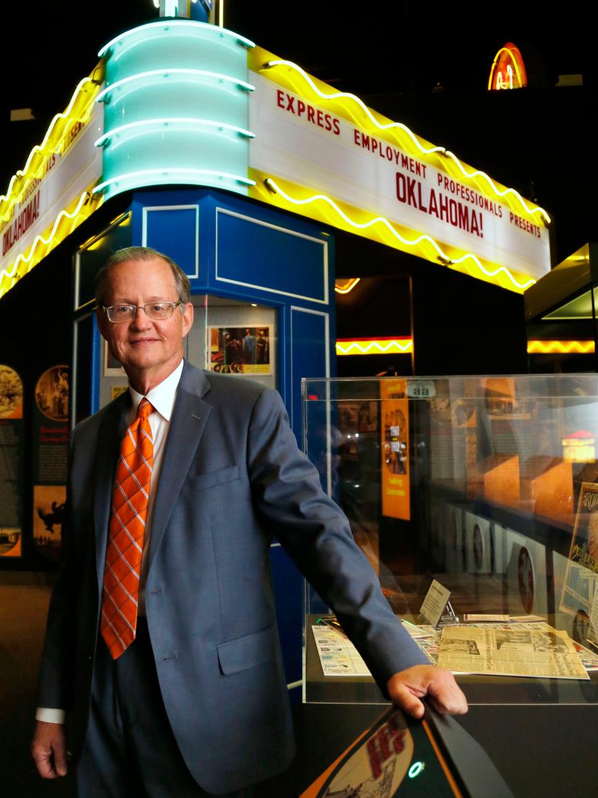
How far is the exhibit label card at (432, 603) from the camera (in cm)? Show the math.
Opposite edges: (444, 586), (427, 624)
True size ≈ 15.2 cm
Size in the image = √((444 - 427)² + (624 - 586)²) = 42 px
Focal length ≈ 590 px
Distance = focal length × true size / size in the image = 590 × 15.2 / 42 = 213.5 cm
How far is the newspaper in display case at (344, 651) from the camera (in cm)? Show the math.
Opposite edges: (312, 625), (371, 675)
True size ≈ 26.1 cm
Size in the image = √((371 - 312)² + (675 - 625)²) = 77 px
Distance = focal length × true size / size in the image = 590 × 26.1 / 77 = 200.0 cm
